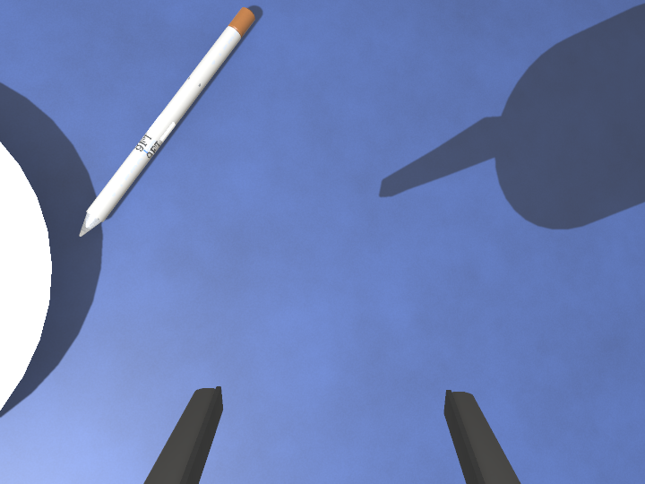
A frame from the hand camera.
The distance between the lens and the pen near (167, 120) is 23 centimetres.
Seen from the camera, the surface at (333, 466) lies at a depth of 23 centimetres.
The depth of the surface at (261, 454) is 23 centimetres.
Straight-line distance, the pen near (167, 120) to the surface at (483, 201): 17 centimetres.
